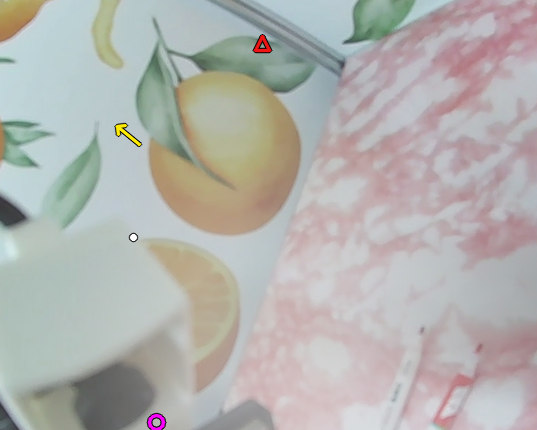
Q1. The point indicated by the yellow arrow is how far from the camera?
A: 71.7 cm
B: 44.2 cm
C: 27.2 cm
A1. A

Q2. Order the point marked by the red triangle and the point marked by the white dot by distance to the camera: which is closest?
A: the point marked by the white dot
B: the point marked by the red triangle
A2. A

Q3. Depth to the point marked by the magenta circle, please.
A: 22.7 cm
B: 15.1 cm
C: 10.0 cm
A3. C

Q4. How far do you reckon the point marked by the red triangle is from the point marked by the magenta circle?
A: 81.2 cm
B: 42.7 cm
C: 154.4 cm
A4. A

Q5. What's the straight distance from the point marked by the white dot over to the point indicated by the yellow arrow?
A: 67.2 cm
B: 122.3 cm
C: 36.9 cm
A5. A

